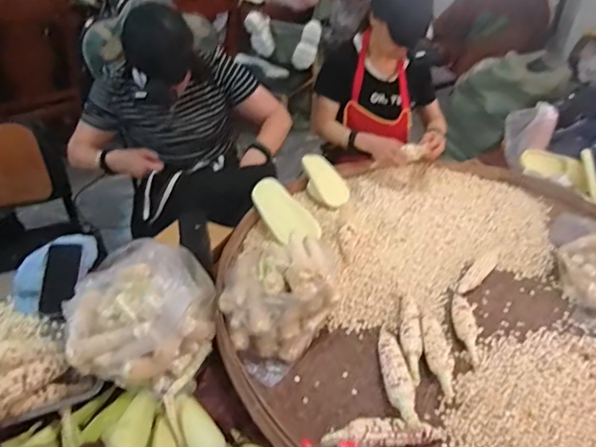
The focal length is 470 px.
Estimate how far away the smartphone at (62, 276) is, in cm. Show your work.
Edges: (67, 243), (53, 318)
Actual size across the view: about 16.6 cm
Apparent size = sqrt((67 - 53)^2 + (318 - 243)^2) = 76 px
Depth = focal length * actual size / apparent size = 470 * 16.6 / 76 = 102.7 cm
